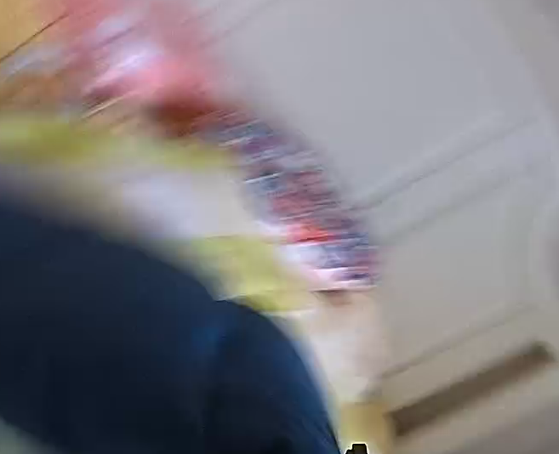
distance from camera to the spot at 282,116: 117.4 cm
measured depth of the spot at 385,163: 108.6 cm
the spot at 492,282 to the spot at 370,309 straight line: 25.4 cm
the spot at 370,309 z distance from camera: 98.3 cm
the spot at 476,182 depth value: 101.5 cm
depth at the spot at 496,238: 98.9 cm
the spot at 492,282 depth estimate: 98.3 cm
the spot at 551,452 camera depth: 92.4 cm
